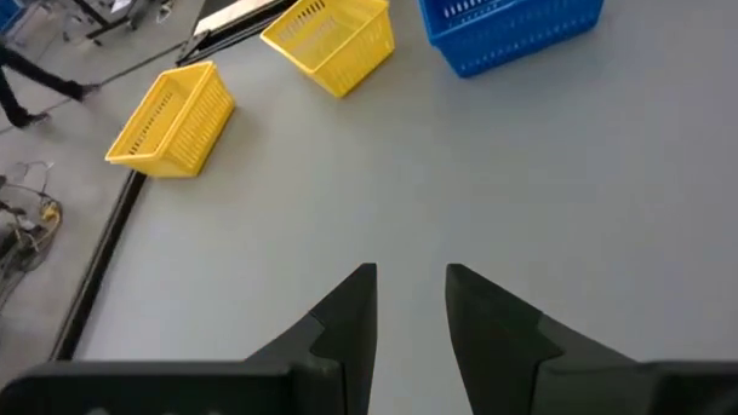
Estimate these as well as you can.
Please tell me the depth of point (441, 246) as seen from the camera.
about 300 mm
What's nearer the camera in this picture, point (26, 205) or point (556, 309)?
point (556, 309)
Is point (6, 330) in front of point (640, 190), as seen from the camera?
no
